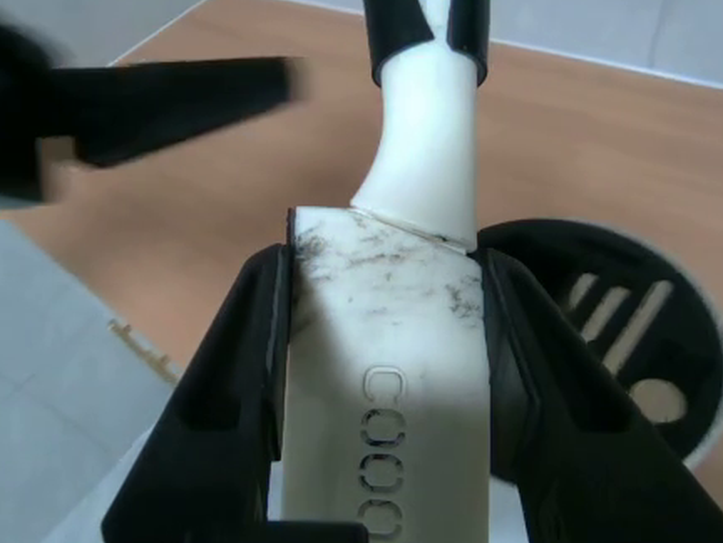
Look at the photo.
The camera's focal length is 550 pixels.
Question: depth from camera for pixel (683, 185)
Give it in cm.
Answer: 57.9 centimetres.

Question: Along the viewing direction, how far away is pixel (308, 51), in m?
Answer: 0.936 metres.

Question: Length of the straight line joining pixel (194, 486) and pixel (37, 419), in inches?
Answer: 49.9 inches.

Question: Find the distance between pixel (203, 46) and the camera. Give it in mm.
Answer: 1046 millimetres.

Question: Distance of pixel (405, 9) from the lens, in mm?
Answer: 134 millimetres.

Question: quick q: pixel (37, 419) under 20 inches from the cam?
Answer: No.

